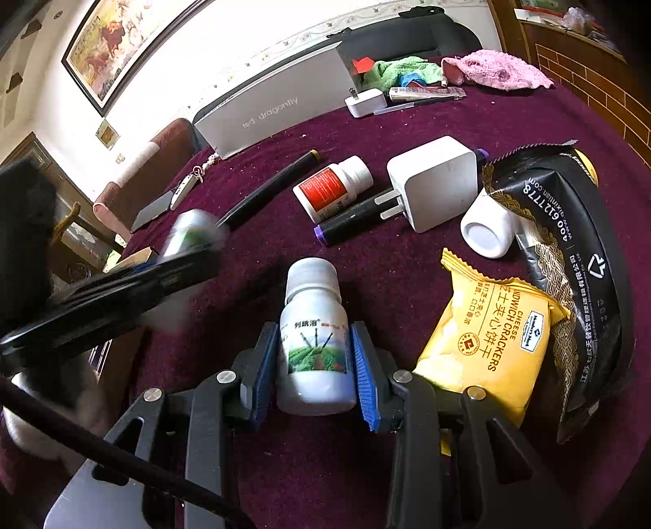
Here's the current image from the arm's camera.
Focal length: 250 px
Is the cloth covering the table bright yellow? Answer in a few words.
No, it's dark purple
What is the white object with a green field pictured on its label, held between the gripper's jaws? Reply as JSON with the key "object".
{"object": "bottle"}
Compute the depth of the purple-capped marker at (350, 221) in camera coordinates. Give it in cm.
Roughly 16.1cm
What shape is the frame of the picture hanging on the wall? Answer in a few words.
Rectangular
When you look at this photo, can you tell me which of the two, the spot at (488, 231) or the red-labelled bottle at (331, 187), is positioned farther away from the camera that took it?
The red-labelled bottle
